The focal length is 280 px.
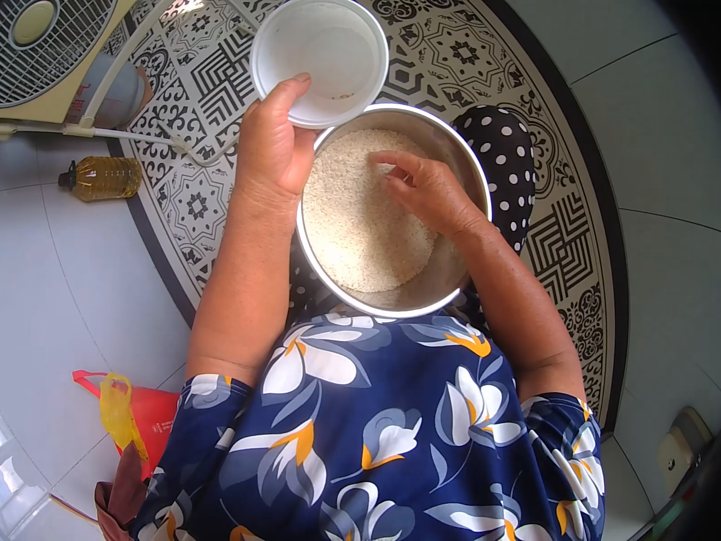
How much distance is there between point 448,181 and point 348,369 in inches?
8.36

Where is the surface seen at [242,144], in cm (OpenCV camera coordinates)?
(-9.3, -10.3, 19.3)

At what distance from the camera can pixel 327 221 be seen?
0.344m

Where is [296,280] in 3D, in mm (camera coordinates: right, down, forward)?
(-92, 14, 396)

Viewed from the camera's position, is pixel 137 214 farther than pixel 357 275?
Yes

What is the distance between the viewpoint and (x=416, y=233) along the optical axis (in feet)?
1.358

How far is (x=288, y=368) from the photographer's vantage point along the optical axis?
0.221 metres

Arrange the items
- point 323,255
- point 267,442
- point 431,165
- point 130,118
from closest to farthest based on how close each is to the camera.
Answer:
point 267,442 → point 431,165 → point 323,255 → point 130,118

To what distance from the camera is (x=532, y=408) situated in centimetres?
20.4

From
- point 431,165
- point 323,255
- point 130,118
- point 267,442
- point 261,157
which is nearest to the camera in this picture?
point 267,442

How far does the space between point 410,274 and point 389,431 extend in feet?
0.824

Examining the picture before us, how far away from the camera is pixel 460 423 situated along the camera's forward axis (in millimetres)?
185

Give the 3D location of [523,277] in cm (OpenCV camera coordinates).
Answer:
(17.3, 0.6, 25.8)

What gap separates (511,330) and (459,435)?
0.433 ft

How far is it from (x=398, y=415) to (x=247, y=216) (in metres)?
0.204

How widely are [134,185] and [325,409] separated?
108.0cm

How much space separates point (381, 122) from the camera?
0.321 m

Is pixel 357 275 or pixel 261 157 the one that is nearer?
pixel 261 157

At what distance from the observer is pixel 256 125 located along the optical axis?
0.181 m

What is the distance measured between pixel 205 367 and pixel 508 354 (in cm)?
31.3

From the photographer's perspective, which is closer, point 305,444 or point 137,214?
point 305,444

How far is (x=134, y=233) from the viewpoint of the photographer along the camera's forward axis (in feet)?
2.612

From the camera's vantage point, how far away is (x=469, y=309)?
1.162 ft
